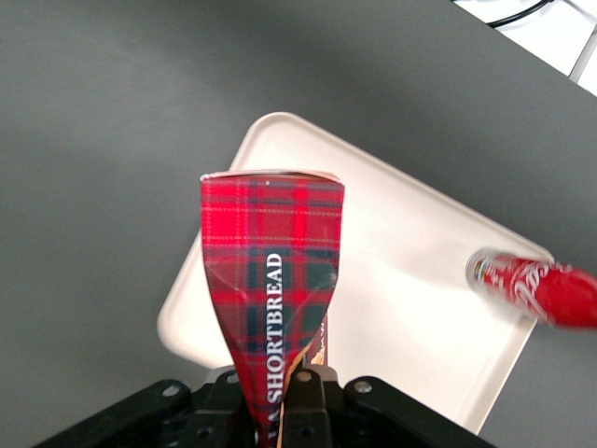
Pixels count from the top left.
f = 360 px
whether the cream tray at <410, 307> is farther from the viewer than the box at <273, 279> yes
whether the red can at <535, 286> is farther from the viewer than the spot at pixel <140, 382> no
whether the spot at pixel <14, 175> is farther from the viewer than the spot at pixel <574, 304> yes
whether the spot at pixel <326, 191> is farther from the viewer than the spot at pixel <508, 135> no
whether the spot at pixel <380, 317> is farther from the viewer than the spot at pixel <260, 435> yes
